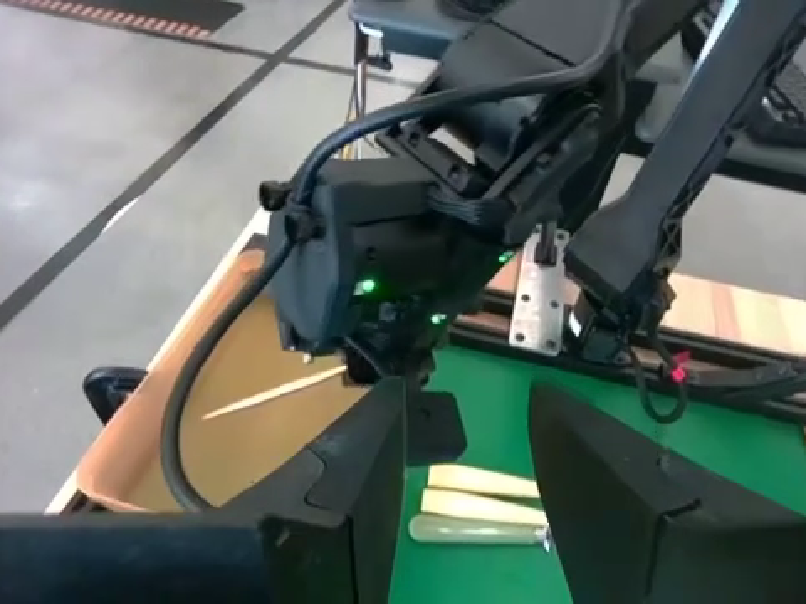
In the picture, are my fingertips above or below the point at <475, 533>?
In the picture, the fingertips are above the point at <475, 533>.
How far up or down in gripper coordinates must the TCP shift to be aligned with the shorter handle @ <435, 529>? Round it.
Go 25 centimeters down.
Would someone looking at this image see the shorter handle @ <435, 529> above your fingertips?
No.
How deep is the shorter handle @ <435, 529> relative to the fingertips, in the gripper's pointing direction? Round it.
I'd say 24 centimeters.
